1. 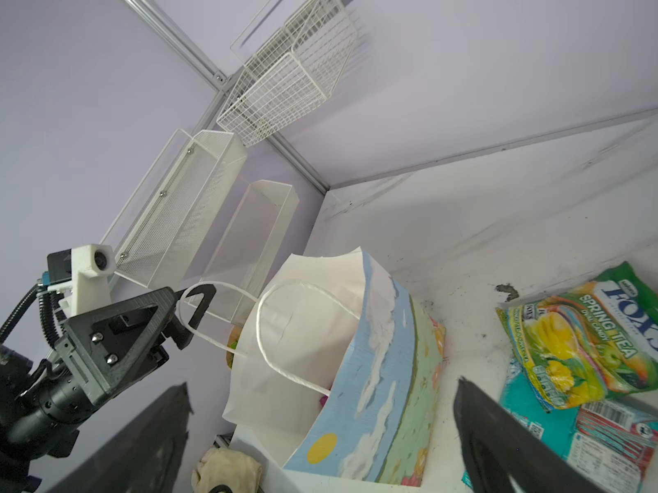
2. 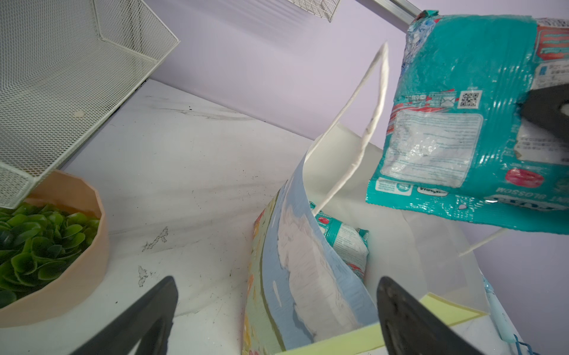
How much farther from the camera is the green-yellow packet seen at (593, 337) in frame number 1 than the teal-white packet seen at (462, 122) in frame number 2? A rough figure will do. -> 15 centimetres
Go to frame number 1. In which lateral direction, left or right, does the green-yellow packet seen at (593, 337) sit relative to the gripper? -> Right
